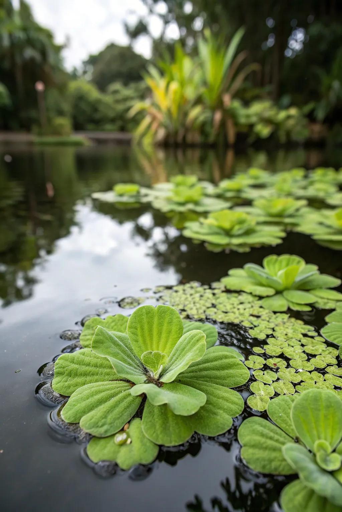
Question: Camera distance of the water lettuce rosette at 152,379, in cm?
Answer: about 35.6 cm

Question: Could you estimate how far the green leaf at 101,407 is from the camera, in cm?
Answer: about 33.1 cm

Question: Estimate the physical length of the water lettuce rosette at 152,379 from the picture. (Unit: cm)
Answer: about 15.5 cm

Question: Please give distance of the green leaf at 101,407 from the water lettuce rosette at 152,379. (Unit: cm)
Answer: about 4.7 cm

